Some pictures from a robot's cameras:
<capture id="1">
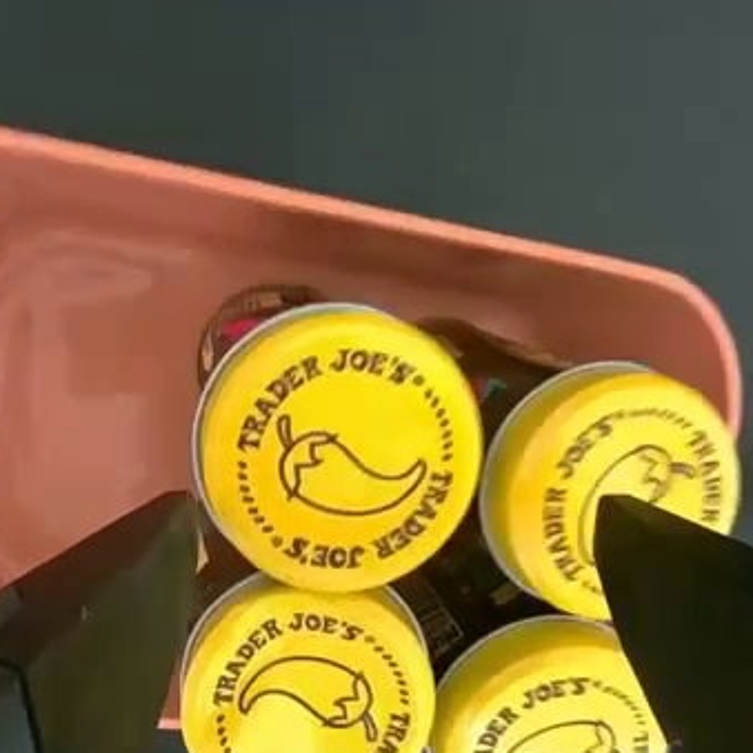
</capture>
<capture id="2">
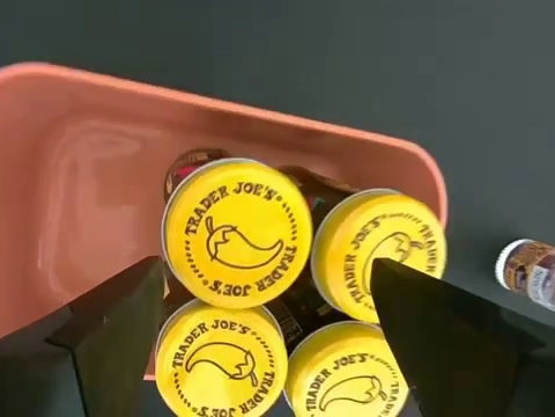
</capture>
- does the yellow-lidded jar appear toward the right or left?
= right
